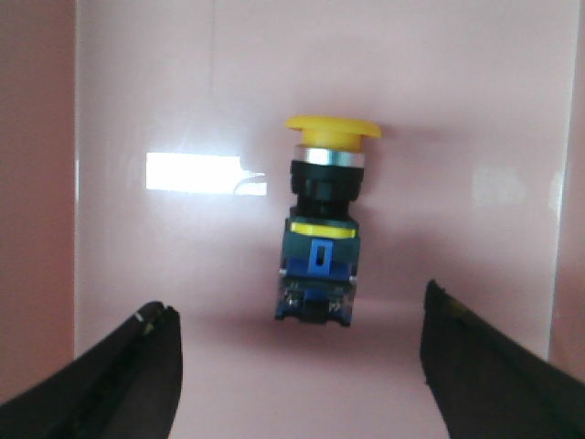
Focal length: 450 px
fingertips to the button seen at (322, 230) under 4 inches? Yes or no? yes
